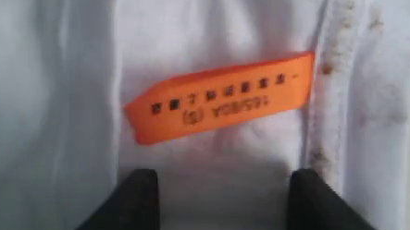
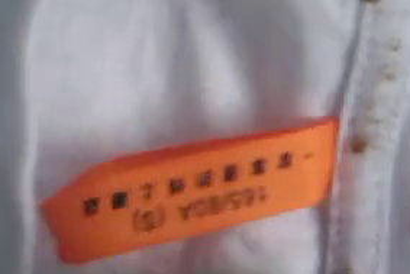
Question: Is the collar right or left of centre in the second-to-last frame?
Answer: Right.

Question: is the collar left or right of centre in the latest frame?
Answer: Right.

